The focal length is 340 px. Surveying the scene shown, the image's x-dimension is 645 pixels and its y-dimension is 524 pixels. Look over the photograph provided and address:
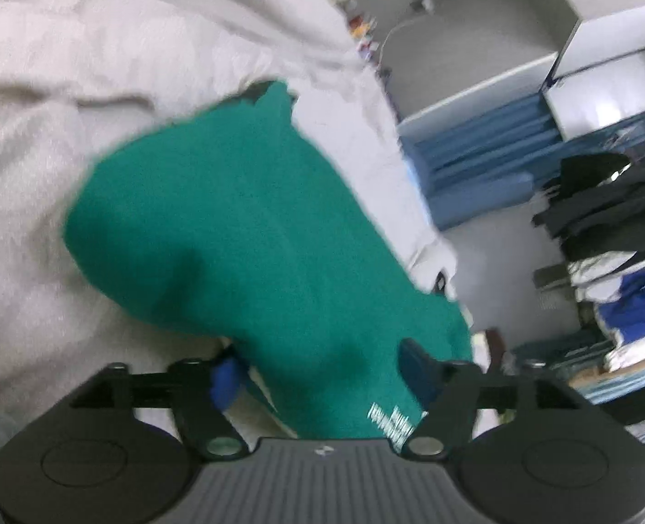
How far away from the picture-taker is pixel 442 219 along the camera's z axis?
1659 millimetres

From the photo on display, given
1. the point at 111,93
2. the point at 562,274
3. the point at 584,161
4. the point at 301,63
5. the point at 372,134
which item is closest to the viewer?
the point at 111,93

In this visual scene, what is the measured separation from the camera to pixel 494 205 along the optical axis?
4.983ft

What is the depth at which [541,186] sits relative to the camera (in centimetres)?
165.3

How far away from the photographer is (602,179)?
1.301 m

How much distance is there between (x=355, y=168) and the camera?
0.616 m

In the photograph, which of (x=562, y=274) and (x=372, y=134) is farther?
(x=562, y=274)

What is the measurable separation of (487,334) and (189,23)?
8.092ft

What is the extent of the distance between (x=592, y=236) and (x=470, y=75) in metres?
0.838

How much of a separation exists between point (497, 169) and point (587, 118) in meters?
0.720

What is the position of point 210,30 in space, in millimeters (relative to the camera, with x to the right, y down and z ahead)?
(-151, -312, 362)

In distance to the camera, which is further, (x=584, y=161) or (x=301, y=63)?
(x=584, y=161)

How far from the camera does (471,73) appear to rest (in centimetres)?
115.8

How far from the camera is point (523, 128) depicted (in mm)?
1718

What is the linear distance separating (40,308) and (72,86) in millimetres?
156

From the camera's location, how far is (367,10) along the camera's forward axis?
1059mm

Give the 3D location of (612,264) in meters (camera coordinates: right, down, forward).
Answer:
(1.433, 0.011, 1.229)

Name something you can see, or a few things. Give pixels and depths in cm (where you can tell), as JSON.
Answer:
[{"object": "green garment", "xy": [244, 234]}, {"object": "grey cabinet", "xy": [473, 56], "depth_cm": 112.7}, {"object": "bed", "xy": [20, 170]}]
